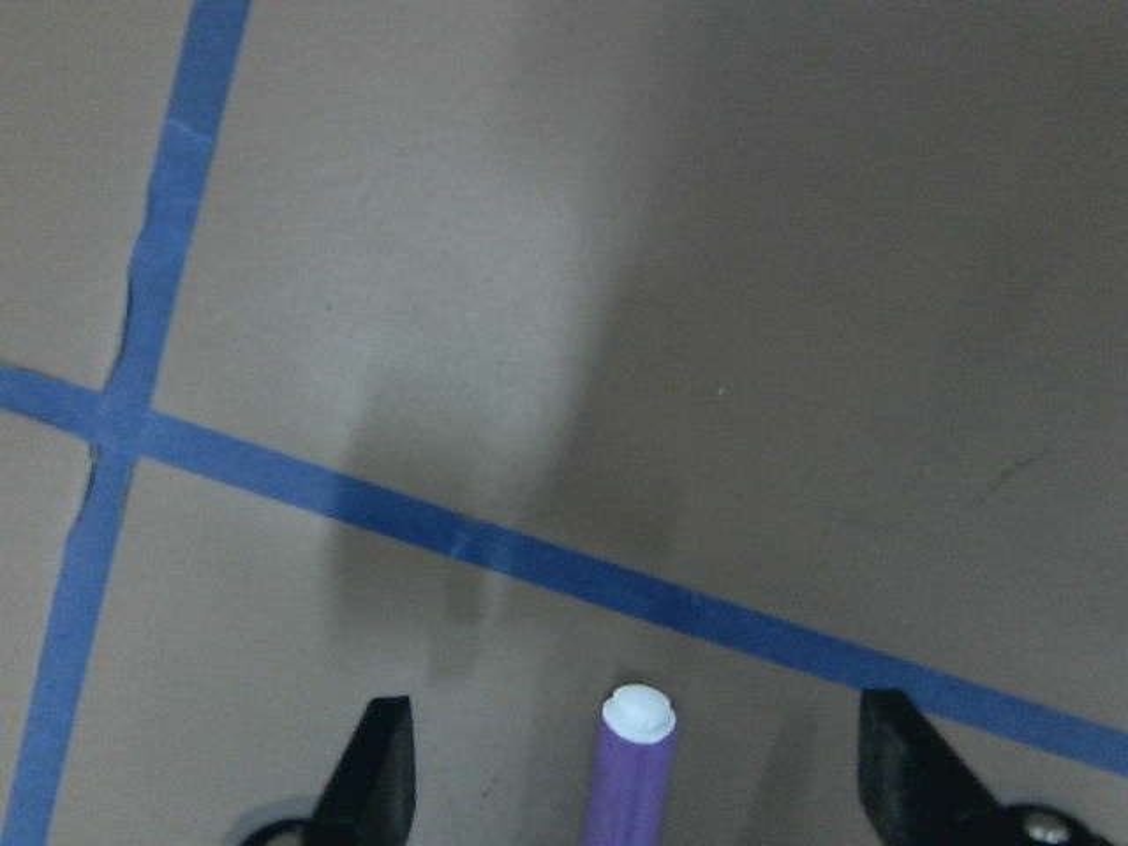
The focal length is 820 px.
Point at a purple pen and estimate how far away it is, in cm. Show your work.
Pixel: (637, 730)
Edge pixels: (596, 762), (668, 772)
Apparent size = √((668 - 596)² + (772 - 762)²) = 73 px
Real size ≈ 1.5 cm
Depth = focal length · real size / apparent size = 820 · 1.5 / 73 = 16.8 cm
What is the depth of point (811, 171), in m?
0.152
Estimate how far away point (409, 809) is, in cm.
14.9
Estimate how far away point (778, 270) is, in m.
0.156
